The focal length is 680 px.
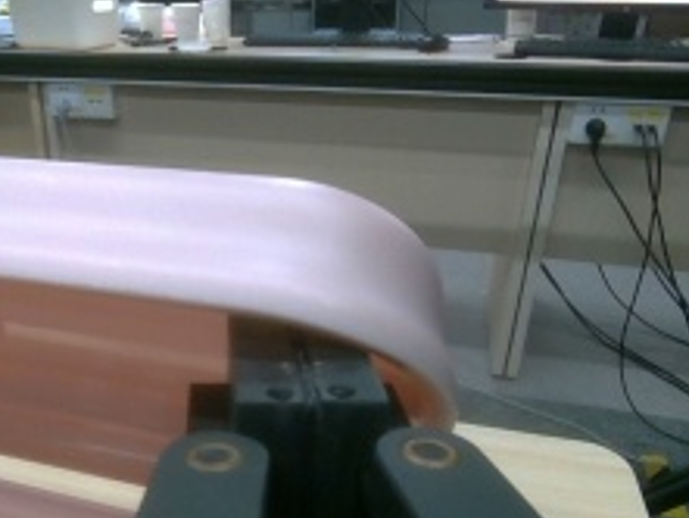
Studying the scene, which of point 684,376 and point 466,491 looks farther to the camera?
point 684,376

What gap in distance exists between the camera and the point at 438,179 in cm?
155.2

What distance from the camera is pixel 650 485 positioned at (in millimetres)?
1250

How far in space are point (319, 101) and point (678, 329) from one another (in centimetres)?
114.7

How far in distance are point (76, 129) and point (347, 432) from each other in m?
1.658

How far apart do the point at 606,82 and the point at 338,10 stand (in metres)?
1.093

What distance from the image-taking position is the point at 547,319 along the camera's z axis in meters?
1.969

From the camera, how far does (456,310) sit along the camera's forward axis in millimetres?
2011

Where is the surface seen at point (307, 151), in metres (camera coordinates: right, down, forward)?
(-0.089, -0.239, 1.543)

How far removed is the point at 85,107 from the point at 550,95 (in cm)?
103.8

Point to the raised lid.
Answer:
[29, 232]

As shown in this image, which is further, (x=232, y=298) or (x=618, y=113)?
(x=618, y=113)

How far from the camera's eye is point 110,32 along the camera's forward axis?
5.369 ft

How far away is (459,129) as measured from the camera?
4.948ft

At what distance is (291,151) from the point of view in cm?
154.7

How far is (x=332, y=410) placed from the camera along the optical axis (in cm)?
7.7

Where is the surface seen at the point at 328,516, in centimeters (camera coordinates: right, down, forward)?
(-0.2, 3.0, 7.8)

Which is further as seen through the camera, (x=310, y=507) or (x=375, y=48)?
(x=375, y=48)
